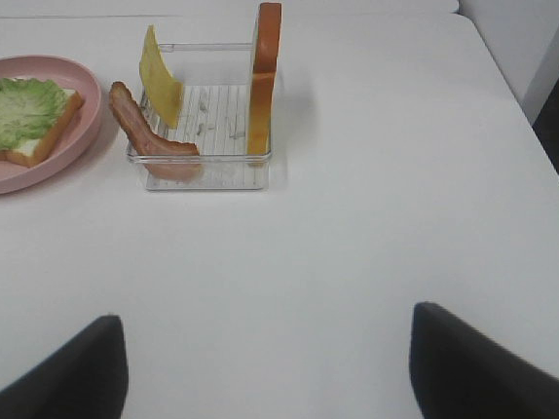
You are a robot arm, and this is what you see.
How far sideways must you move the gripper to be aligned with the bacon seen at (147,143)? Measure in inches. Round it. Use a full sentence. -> The off-center distance of the bacon seen at (147,143) from the gripper centerline is 4 in to the left.
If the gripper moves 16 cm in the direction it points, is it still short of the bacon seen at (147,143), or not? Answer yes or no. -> Yes
